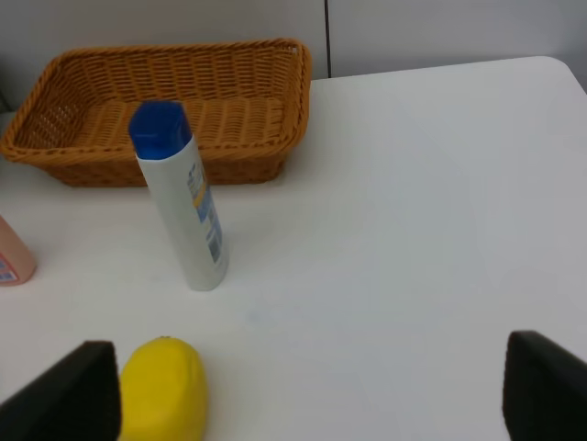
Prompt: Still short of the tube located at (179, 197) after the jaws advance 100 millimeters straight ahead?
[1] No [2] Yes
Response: 2

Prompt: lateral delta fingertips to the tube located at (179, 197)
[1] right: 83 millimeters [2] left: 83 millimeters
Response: 2

